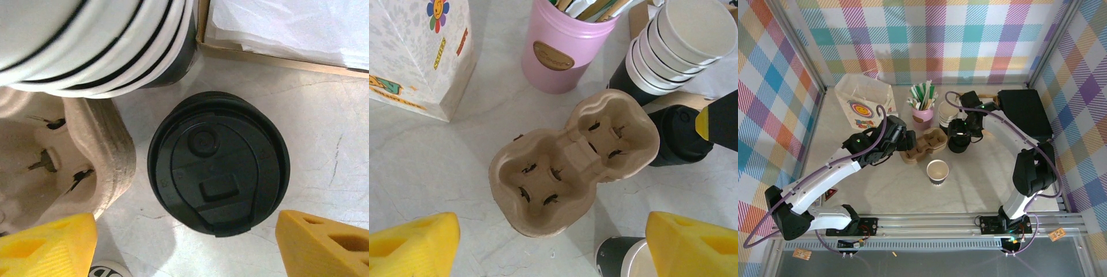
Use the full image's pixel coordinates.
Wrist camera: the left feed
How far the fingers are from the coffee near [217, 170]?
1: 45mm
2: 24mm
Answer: 1
